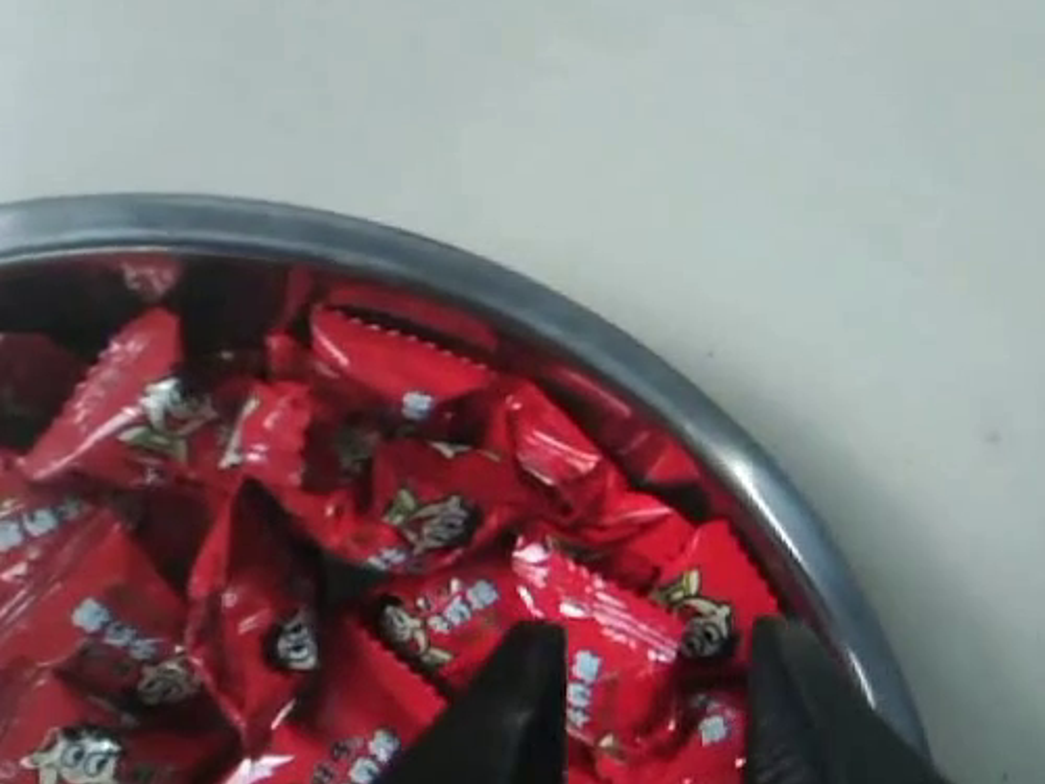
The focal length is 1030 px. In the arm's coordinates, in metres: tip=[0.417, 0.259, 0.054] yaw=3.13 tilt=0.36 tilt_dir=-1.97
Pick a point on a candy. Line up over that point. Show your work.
Candy: pixel (630, 661)
Going straight down, the gripper lands at: (622, 621)
Gap right in the image ≈ 0.001 m
Gap up in the image ≈ -0.006 m
Image right, in the arm's axes = (cos(yaw), sin(yaw)) = (cos(3.13), sin(3.13)) = (-1.000, 0.012)
Image up, in the arm's axes = (-sin(yaw), cos(yaw)) = (-0.012, -1.000)
Move = gap right × image right + gap up × image up = 0.001 × (-1.000, 0.012) + (-0.006) × (-0.012, -1.000) = (-0.001, 0.006) m
New position = tip + move = (0.417, 0.259) + (-0.001, 0.006) = (0.416, 0.265) m
Length of the move = √((-0.001)² + 0.006²) = 0.006 m
Lined up already (within 0.02 m)? 0.006 < 0.02, so yes
